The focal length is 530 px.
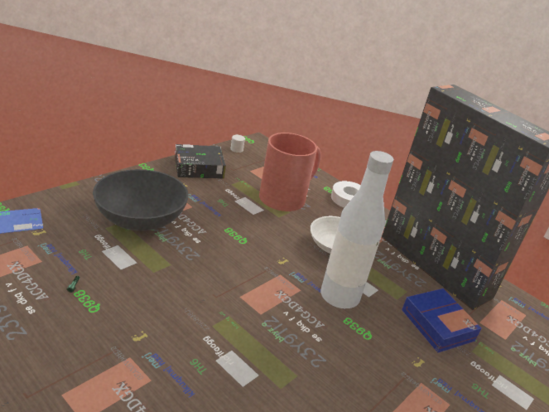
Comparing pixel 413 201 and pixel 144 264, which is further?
pixel 413 201

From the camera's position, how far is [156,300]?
28.15 inches

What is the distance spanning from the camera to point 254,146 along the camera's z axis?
113.7cm

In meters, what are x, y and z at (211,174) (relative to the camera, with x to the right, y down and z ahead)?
(-0.116, -0.058, 0.993)

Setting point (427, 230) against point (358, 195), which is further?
point (427, 230)

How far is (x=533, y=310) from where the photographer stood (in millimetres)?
818

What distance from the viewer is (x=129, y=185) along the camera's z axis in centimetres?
88.9

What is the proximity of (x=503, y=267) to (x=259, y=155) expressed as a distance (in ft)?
1.76

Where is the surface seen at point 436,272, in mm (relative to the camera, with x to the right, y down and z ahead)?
(260, 106, 837)

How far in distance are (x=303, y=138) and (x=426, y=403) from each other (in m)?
0.50

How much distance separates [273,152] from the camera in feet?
2.94

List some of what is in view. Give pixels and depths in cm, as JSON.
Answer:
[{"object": "bottle", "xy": [358, 236], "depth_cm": 68.9}, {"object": "box", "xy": [440, 320], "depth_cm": 72.5}, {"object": "mug", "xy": [288, 171], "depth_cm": 90.1}, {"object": "cylinder", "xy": [238, 143], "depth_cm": 108.8}]

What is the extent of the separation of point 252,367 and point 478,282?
1.195ft

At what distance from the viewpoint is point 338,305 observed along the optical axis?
75.4cm

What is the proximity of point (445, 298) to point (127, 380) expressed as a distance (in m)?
0.45

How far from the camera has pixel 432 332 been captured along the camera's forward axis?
0.71 m

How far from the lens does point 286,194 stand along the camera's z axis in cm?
92.5

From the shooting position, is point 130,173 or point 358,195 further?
point 130,173
